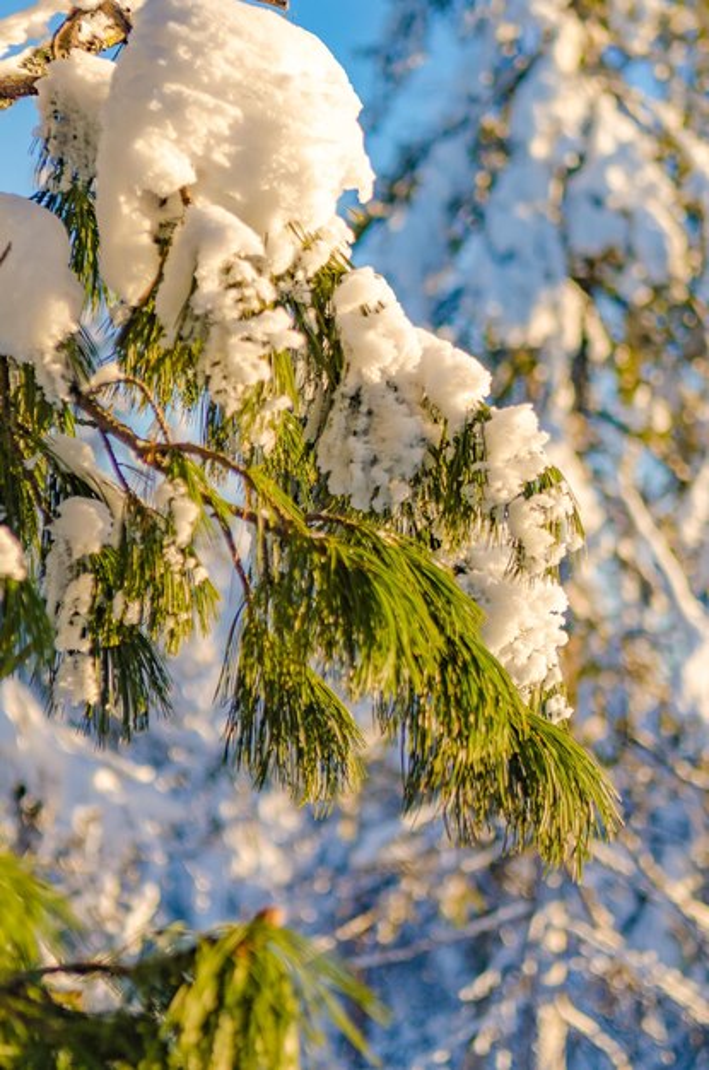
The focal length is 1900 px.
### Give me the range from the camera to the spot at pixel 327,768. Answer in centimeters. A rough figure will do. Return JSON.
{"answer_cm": 124}

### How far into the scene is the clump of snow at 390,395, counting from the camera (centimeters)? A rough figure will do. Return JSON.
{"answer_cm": 115}

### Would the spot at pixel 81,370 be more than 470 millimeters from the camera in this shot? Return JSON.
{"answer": true}

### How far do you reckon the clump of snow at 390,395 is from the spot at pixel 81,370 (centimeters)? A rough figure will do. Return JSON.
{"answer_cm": 19}

